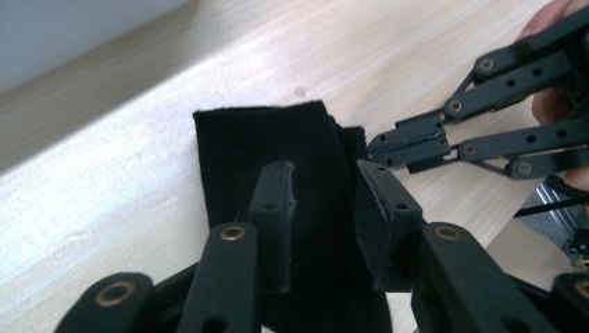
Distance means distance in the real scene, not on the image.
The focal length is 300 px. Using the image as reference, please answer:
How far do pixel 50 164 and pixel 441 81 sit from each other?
23.2cm

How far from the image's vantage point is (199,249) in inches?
5.72

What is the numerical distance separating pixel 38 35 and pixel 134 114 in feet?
0.148

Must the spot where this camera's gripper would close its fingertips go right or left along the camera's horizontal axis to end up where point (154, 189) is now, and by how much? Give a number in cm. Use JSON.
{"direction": "left", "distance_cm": 7.6}

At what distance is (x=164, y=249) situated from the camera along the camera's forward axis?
140 millimetres

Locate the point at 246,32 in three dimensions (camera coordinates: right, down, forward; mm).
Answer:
(-27, -75, 167)

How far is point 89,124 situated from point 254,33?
0.096 meters

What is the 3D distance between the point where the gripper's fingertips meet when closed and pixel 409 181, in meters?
0.100

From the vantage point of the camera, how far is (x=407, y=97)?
0.199m

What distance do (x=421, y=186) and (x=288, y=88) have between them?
4.15 inches

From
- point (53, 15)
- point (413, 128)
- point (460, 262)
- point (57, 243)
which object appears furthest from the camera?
point (413, 128)

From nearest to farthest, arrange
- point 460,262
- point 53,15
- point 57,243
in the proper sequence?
point 460,262 → point 53,15 → point 57,243

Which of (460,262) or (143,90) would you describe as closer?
(460,262)

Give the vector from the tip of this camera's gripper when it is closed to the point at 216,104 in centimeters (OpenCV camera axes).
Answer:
(-5.0, -4.0, 4.3)

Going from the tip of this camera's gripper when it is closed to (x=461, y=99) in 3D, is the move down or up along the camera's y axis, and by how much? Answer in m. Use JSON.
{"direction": "up", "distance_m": 0.040}

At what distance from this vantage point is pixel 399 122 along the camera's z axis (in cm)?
16.3

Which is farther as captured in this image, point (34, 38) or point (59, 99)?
point (59, 99)

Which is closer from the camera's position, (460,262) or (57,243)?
(460,262)

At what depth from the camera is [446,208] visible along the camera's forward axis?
19.8 cm

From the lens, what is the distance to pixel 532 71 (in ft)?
0.445

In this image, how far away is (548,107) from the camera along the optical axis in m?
0.155

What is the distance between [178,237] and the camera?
14.3cm

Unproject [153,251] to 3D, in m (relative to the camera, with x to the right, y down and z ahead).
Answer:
(-0.065, 0.039, 0.138)

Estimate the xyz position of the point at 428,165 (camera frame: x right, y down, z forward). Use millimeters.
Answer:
(71, -1, 159)

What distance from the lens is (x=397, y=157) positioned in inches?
6.23

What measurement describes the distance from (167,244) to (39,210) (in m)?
0.053

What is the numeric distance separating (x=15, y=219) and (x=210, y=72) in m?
0.106
